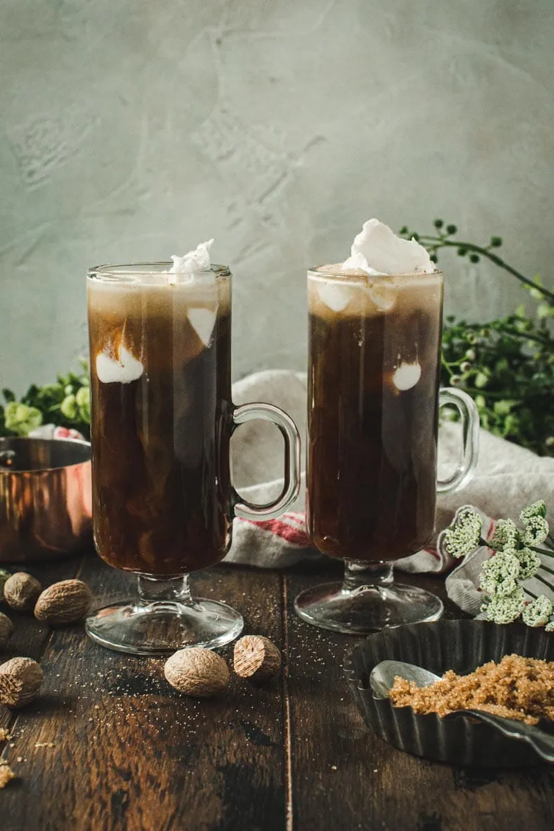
The glass mug handle at (289,461) sits 63.4 centimeters from the camera.
The distance from the whipped cream topping at (386,253) to the footed glass stem at (163,620) is 18.3 centimeters.
The nutmeg seed on table at (197,672) appears at a camera distance of 56.3 centimeters.
Measured from the camera, the tall glass mug at (166,449) is 60.0 centimeters away.
The camera sees the spot at (386,686) at a depth of 55.6 centimeters.
The 3D distance between the nutmeg seed on table at (197,672) and the tall glass mug at (166,449) comes to 9.4 centimeters.
The whipped cream topping at (386,253) lies at roughly 60.8 centimeters from the camera.
